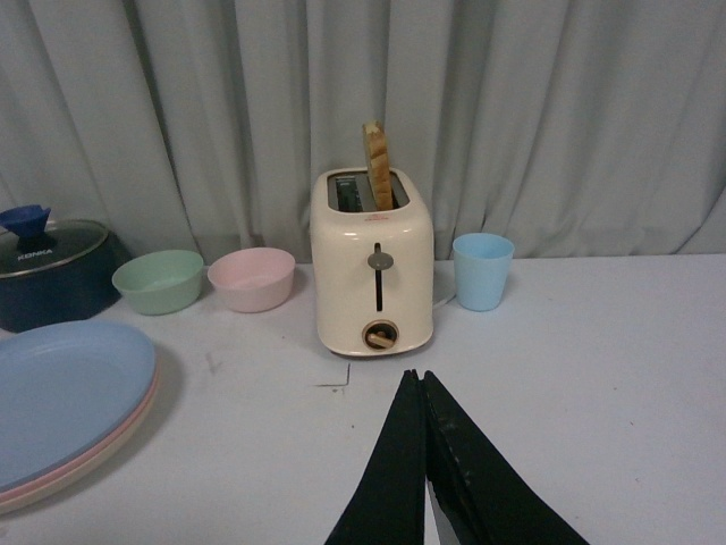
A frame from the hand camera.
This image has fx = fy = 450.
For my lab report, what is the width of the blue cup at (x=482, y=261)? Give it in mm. 65 mm
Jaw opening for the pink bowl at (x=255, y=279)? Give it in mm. 112 mm
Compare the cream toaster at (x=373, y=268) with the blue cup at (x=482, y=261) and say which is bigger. The cream toaster
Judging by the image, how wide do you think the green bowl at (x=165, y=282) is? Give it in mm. 113 mm
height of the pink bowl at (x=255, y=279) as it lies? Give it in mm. 42 mm
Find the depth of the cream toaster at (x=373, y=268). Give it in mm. 426 mm
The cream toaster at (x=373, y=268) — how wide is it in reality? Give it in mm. 126 mm
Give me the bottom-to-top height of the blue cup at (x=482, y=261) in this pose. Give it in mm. 82 mm
